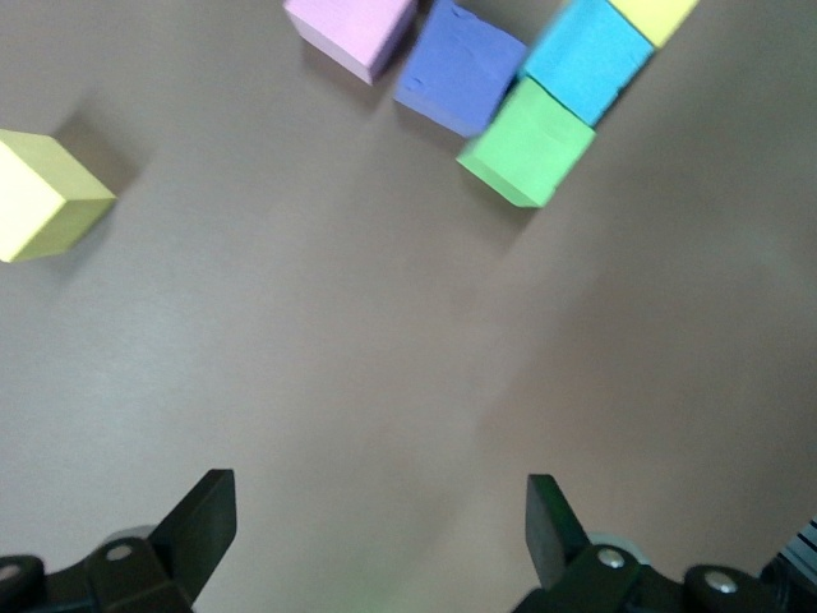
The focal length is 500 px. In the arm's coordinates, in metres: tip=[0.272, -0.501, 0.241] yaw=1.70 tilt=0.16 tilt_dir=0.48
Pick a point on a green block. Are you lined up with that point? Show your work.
Green block: at (534, 141)
Where the gripper would land: (382, 315)
Error right in the image ≈ 0.104 m
Error up in the image ≈ 0.130 m
Image right, in the arm's axes = (cos(yaw), sin(yaw)) = (cos(1.70), sin(1.70)) = (-0.129, 0.992)
Image up, in the arm's axes = (-sin(yaw), cos(yaw)) = (-0.992, -0.129)
Move = error right · image right + error up · image up = 0.104 · (-0.129, 0.992) + 0.130 · (-0.992, -0.129) = (-0.142, 0.086) m
New position = tip + move = (0.272, -0.501) + (-0.142, 0.086) = (0.130, -0.415) m
Distance to move = √((-0.142)² + 0.086²) = 0.166 m
Lined up (within 0.02 m)? 0.166 ≥ 0.02, so no
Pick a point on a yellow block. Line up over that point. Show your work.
Yellow block: at (52, 201)
Where the gripper would land: (382, 315)
Error right in the image ≈ -0.205 m
Error up in the image ≈ 0.099 m
Image right, in the arm's axes = (cos(yaw), sin(yaw)) = (cos(1.70), sin(1.70)) = (-0.129, 0.992)
Image up, in the arm's axes = (-sin(yaw), cos(yaw)) = (-0.992, -0.129)
Move = error right · image right + error up · image up = -0.205 · (-0.129, 0.992) + 0.099 · (-0.992, -0.129) = (-0.072, -0.216) m
New position = tip + move = (0.272, -0.501) + (-0.072, -0.216) = (0.200, -0.717) m
Distance to move = √((-0.072)² + (-0.216)²) = 0.228 m
Lined up to begin with (within 0.02 m)? 0.228 ≥ 0.02, so no
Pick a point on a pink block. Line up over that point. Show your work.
Pink block: at (359, 32)
Where the gripper would land: (382, 315)
Error right in the image ≈ -0.007 m
Error up in the image ≈ 0.195 m
Image right, in the arm's axes = (cos(yaw), sin(yaw)) = (cos(1.70), sin(1.70)) = (-0.129, 0.992)
Image up, in the arm's axes = (-sin(yaw), cos(yaw)) = (-0.992, -0.129)
Move = error right · image right + error up · image up = -0.007 · (-0.129, 0.992) + 0.195 · (-0.992, -0.129) = (-0.193, -0.032) m
New position = tip + move = (0.272, -0.501) + (-0.193, -0.032) = (0.079, -0.533) m
Distance to move = √((-0.193)² + (-0.032)²) = 0.196 m
Lined up to begin with (within 0.02 m)? 0.196 ≥ 0.02, so no
